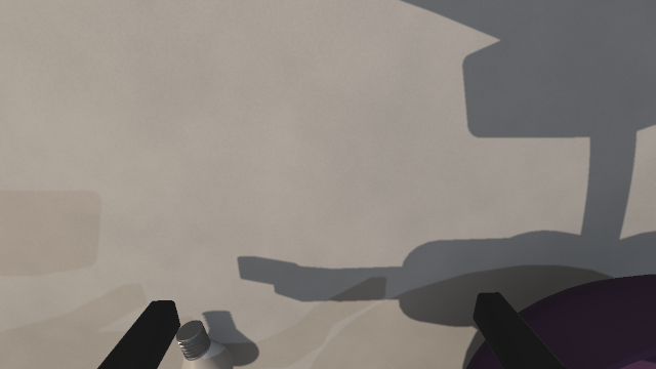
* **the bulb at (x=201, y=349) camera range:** 13.5 centimeters
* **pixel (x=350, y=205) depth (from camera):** 12.8 centimeters
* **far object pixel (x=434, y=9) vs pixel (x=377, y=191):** pixel (x=377, y=191)
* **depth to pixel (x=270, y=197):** 12.5 centimeters
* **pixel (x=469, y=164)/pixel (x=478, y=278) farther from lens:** pixel (x=478, y=278)
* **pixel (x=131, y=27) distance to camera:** 10.0 centimeters
